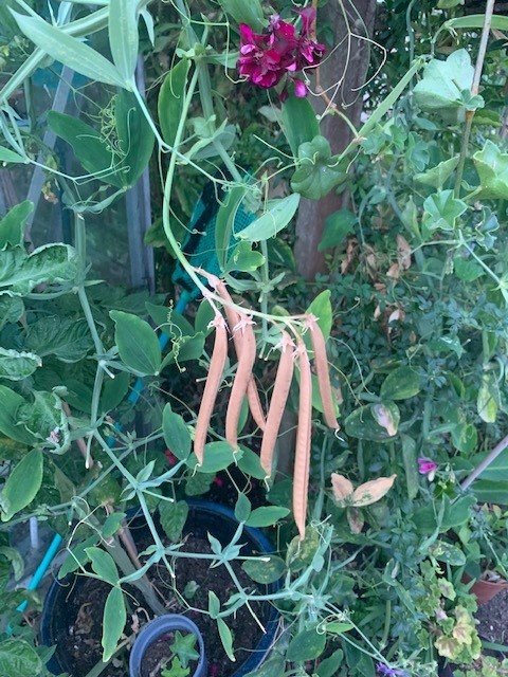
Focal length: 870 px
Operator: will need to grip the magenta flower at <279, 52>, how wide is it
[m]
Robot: Looks like 0.038 metres.
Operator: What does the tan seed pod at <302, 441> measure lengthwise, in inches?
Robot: Best guess, 3.3 inches.
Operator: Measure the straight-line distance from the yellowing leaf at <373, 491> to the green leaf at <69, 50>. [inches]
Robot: The distance is about 11.8 inches.
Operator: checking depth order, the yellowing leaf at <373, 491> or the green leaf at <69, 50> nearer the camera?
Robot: the green leaf
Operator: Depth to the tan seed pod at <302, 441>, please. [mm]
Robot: It's about 374 millimetres away.
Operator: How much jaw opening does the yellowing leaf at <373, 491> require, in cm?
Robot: Best guess: 1.2 centimetres.
